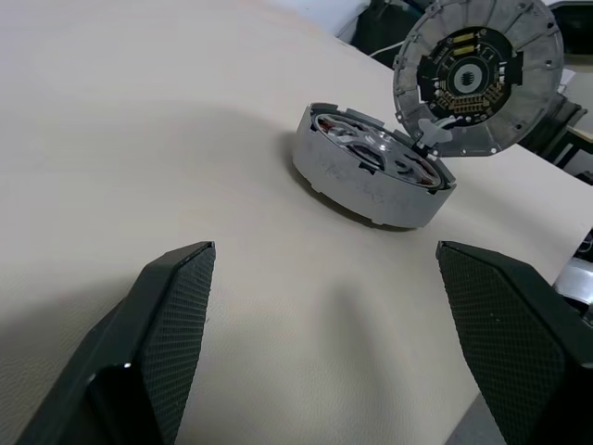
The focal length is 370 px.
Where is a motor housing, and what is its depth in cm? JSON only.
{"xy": [361, 190], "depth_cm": 18.9}
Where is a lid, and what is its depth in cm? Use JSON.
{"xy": [477, 78], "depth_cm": 19.0}
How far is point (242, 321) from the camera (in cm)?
12.1
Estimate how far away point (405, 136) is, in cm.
24.7
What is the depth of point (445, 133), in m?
0.219
